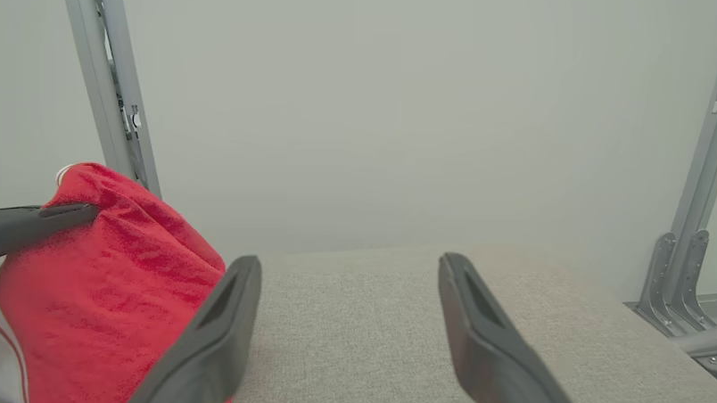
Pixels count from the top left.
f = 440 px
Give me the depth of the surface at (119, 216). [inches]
10.3
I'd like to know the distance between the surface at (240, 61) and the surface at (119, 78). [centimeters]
18.5
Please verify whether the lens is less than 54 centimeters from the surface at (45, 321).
yes
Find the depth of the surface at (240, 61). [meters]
0.675
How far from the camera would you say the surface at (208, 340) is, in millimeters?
76
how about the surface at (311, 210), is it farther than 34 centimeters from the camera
yes
